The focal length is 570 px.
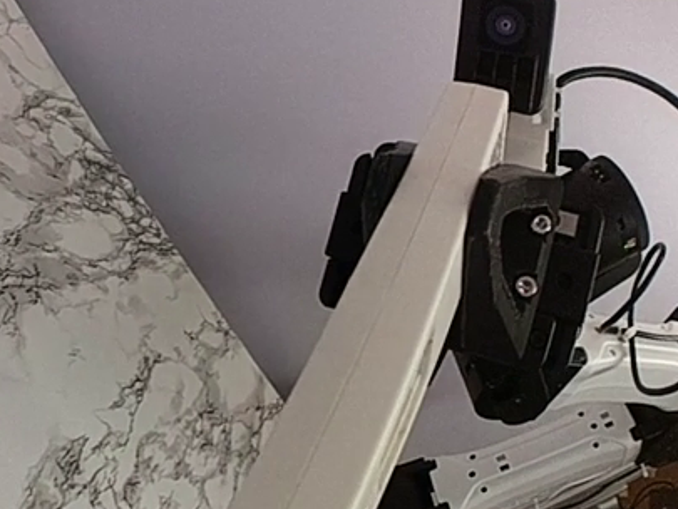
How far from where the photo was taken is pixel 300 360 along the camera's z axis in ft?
2.285

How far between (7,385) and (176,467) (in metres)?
0.162

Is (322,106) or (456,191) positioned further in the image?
(322,106)

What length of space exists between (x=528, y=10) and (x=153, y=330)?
422mm

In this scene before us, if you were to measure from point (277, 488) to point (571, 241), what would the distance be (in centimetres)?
15.8

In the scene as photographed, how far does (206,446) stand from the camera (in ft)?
1.551

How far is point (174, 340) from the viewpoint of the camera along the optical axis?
20.46 inches

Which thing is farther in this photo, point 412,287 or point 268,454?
point 412,287

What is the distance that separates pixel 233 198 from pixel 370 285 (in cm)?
56.1

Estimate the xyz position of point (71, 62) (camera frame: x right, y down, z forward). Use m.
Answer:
(-0.331, -0.246, 0.628)

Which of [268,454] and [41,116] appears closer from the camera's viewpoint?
[268,454]

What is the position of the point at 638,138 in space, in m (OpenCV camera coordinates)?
(0.351, -0.137, 0.592)

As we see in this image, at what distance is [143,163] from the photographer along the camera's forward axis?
652 millimetres

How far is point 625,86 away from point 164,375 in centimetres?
57.9

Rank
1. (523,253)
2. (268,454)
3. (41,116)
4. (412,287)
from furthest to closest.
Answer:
1. (41,116)
2. (523,253)
3. (412,287)
4. (268,454)

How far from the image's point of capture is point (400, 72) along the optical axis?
1.990 feet

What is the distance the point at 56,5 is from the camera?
0.612 m

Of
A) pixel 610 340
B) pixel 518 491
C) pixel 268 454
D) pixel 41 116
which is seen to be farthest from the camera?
pixel 41 116

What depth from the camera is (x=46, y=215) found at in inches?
17.02

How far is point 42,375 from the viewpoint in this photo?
341mm

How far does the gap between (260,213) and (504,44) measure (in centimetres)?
48.8

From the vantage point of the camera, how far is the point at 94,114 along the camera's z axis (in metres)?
0.642

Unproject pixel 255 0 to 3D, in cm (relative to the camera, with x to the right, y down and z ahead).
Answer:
(-9.0, -29.1, 60.0)
